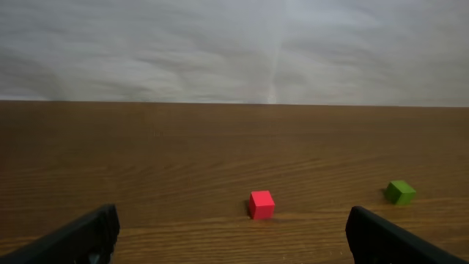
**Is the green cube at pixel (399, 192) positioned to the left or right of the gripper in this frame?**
Right

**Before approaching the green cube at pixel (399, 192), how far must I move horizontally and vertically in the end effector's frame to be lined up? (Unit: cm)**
25.3 centimeters to the right, 16.7 centimeters down

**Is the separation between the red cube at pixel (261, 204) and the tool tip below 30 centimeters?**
Yes

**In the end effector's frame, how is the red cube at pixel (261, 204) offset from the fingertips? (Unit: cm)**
3.6 centimeters to the right, 14.6 centimeters down, 16.6 centimeters forward

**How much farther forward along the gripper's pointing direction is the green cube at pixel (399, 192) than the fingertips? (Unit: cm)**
21.8 centimeters

